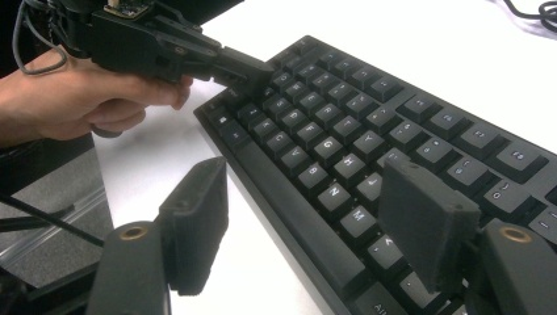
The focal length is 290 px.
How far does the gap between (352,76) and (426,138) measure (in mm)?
71

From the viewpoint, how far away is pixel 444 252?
0.221ft

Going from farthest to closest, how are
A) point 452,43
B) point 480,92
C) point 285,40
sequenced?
point 285,40
point 452,43
point 480,92

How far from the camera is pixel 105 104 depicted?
0.219 meters

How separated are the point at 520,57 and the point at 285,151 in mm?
183

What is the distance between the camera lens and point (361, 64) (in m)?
0.214

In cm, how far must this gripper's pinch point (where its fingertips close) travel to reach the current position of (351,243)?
5.1

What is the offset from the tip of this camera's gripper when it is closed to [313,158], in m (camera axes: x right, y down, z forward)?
(0.013, -0.006, 0.066)

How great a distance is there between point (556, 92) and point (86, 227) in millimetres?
1326

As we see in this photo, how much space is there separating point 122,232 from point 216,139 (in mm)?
157

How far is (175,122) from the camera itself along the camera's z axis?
0.880 ft

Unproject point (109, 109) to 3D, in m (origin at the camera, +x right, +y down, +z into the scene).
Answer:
(-0.131, -0.037, 0.221)

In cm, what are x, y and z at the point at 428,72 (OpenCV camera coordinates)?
(11.6, -6.5, 21.9)

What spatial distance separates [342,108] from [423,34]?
12.5 centimetres

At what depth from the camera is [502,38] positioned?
21.9 centimetres

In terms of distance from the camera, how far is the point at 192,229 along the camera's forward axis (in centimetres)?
6.6

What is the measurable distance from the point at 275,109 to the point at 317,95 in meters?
0.032

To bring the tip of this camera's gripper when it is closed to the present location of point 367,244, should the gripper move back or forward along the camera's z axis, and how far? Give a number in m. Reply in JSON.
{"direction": "forward", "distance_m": 0.023}

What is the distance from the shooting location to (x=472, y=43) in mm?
225

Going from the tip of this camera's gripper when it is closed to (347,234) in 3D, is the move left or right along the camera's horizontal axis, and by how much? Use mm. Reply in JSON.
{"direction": "right", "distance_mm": 25}

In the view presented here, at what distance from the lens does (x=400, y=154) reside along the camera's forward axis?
0.510 ft

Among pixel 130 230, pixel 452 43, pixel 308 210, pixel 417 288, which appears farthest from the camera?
pixel 452 43

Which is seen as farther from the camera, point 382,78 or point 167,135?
point 167,135

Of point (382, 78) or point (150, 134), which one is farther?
point (150, 134)

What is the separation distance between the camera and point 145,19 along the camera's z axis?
19.2cm

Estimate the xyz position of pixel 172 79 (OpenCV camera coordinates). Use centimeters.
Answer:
(-7.1, -5.3, 19.4)

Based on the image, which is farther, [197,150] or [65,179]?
[65,179]
